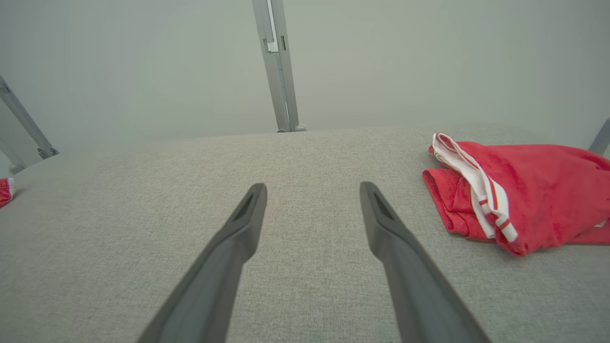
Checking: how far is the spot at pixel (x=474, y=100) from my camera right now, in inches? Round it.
25
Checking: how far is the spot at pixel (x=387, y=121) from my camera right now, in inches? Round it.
27
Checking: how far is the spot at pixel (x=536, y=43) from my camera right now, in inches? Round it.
21
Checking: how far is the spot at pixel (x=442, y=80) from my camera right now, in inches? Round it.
24
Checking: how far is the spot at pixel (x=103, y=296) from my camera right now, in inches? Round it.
8
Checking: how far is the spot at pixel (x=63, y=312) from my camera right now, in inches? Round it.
8
